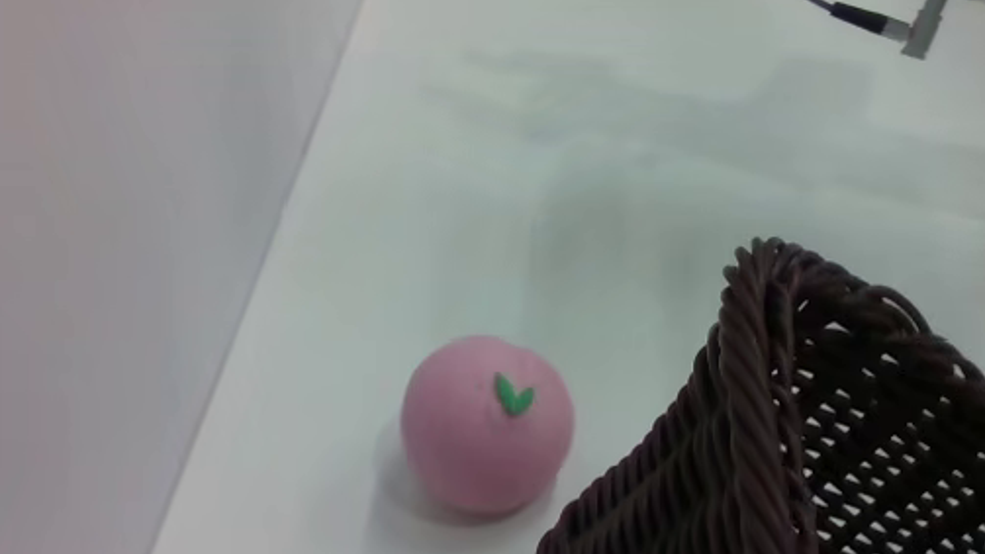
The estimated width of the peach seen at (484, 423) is 6.2cm.
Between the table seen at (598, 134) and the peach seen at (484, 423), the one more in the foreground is the peach.
